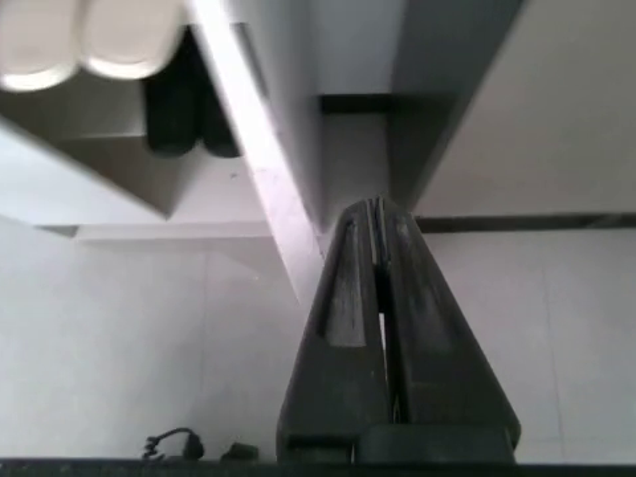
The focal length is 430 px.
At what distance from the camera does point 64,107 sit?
0.659m

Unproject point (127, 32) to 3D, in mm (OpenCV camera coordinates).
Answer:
(-175, -190, 404)

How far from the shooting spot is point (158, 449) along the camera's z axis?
38.91 inches

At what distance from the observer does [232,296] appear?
3.319 ft

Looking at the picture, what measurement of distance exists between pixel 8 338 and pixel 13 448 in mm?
249

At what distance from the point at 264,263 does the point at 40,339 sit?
0.552m

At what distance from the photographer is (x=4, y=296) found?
3.440 ft

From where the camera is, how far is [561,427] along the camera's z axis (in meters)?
0.940

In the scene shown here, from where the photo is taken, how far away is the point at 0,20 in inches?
16.03

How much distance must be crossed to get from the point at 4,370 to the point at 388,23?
44.59 inches

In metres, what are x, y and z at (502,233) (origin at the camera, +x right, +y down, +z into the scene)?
(0.434, -0.012, 0.993)

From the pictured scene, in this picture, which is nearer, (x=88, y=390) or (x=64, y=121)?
(x=64, y=121)

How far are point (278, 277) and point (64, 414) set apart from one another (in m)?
0.583

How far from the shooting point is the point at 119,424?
3.318 feet

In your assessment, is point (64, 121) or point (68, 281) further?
point (68, 281)

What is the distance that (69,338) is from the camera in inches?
40.71

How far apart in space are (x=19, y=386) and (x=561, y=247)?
1.302 m

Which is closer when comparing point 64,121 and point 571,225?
point 64,121

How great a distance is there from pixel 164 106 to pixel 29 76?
0.250 metres

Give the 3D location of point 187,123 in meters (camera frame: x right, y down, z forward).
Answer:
(-0.188, -0.166, 0.631)

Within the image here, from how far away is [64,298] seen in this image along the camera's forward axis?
1.041m
